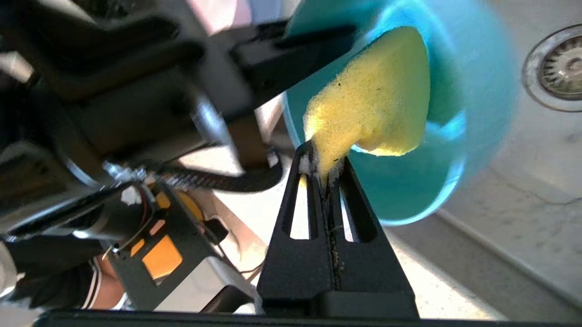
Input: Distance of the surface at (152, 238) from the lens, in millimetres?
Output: 475 millimetres
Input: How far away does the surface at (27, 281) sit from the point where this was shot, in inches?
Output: 35.6 inches
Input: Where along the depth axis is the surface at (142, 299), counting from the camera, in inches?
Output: 17.6 inches
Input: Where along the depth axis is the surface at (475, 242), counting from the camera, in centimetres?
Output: 42.0 centimetres
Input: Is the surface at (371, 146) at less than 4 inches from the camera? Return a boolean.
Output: False
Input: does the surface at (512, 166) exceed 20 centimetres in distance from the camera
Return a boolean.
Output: True
